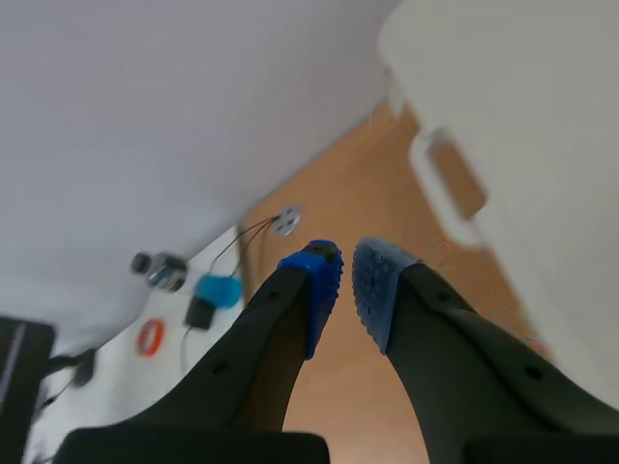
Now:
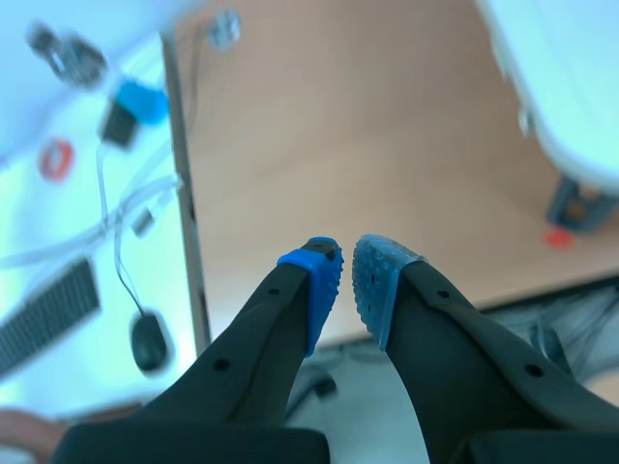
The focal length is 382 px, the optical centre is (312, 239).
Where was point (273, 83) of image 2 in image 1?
hidden
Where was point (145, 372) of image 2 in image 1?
out of view
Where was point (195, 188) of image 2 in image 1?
hidden
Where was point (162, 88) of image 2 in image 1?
[236, 272]
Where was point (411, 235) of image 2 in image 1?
hidden
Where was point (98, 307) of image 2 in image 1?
out of view
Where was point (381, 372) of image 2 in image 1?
out of view
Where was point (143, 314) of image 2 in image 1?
out of view
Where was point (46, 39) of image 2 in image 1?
[144, 261]
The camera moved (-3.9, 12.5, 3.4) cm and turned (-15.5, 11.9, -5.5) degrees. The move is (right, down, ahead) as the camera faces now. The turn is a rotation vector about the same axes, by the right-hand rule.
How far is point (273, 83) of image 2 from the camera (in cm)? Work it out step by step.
In image 1: hidden, so can't triangulate
Estimated depth ≈ 62.9 cm
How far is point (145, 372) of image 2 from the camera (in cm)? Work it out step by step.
In image 1: out of view, so can't triangulate
Estimated depth ≈ 59.4 cm
